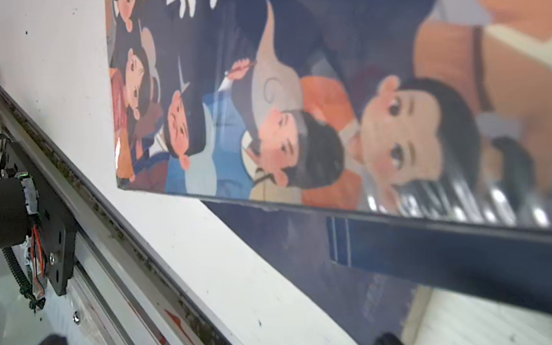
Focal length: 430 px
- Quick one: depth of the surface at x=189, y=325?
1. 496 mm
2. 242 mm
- 2
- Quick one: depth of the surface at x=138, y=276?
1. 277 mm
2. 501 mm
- 1
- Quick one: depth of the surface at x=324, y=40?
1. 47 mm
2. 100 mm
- 2
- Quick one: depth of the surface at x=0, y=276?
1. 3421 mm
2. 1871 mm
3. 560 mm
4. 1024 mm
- 3
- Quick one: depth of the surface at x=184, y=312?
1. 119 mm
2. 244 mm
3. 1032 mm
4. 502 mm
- 2
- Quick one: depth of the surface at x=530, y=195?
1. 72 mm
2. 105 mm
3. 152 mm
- 1
